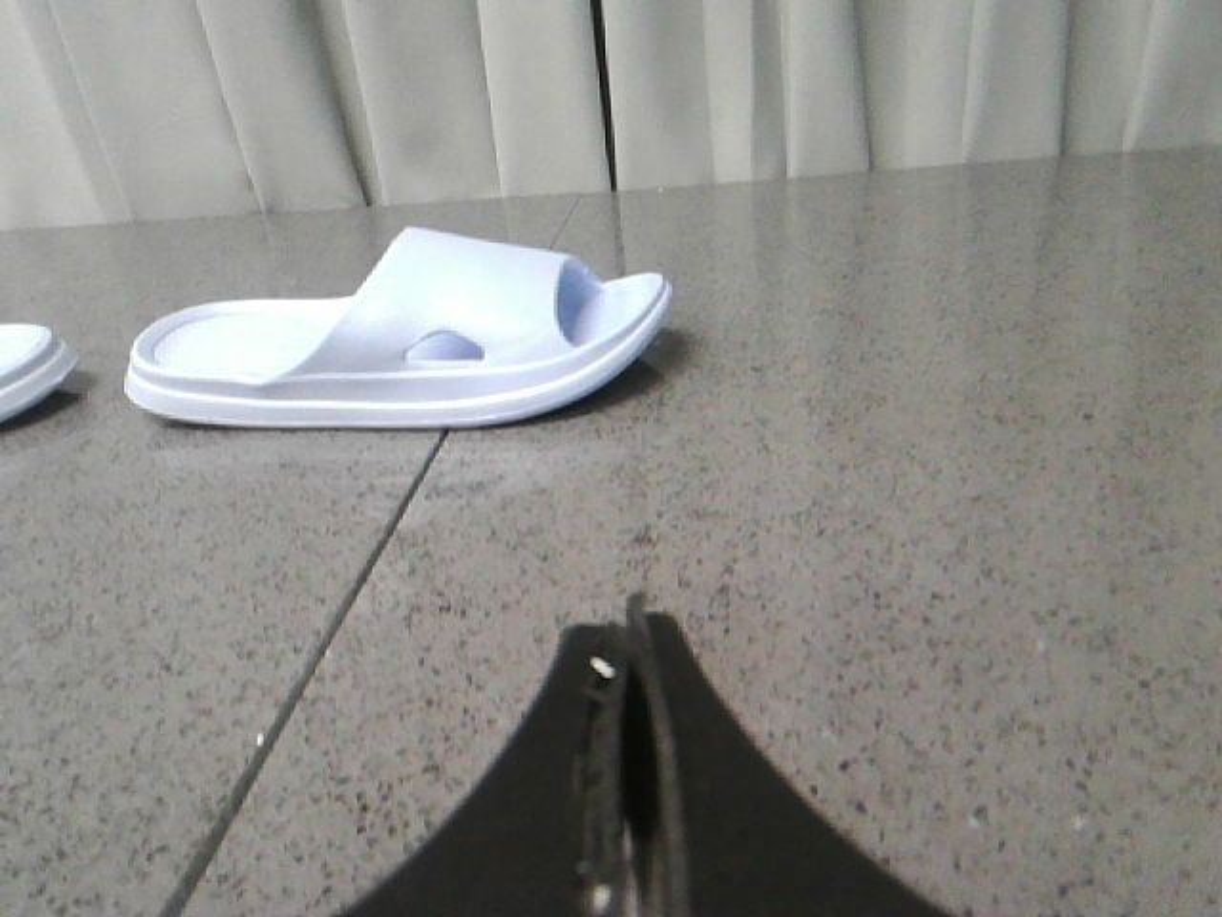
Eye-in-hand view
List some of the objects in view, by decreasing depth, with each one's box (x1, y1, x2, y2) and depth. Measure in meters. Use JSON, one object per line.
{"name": "white curtain", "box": [0, 0, 1222, 227], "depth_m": 0.738}
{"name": "white slipper", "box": [126, 229, 670, 428], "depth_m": 0.371}

